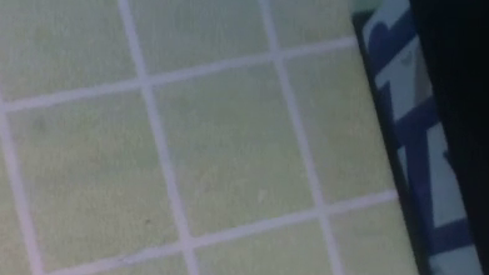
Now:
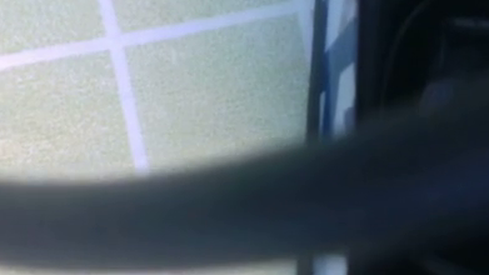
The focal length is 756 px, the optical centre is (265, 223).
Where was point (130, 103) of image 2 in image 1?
[290, 97]
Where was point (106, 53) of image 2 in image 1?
[272, 63]
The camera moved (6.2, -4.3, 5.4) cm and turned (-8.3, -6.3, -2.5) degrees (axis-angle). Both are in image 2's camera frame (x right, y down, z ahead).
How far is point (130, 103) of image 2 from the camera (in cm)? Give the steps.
Match in image 1: (290, 97)
Lens distortion: small
Corrected for the turn = (290, 97) rotated by (8.3, 6.3, 2.5) degrees = (385, -18)
Parallax in x = 385 − 130 = 255 px
Pixels from centre = 385 − 265 = 120 px
Depth = (focal length × move right − pixels from centre × move ahead) ÷ parallax = (756 × 6.2 − 120 × 5.4) ÷ 255 = (4687.2 − 648) ÷ 255 = 4039.2 ÷ 255 = 15.8 cm
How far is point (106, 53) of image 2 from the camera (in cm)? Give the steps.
Match in image 1: (272, 63)
Lens distortion: small
Corrected for the turn = (272, 63) rotated by (8.3, 6.3, 2.5) degrees = (368, -55)
Parallax in x = 368 − 106 = 262 px
Pixels from centre = 368 − 265 = 103 px
Depth = (focal length × move right − pixels from centre × move ahead) ÷ parallax = (756 × 6.2 − 103 × 5.4) ÷ 262 = (4687.2 − 556.2) ÷ 262 = 4131 ÷ 262 = 15.8 cm
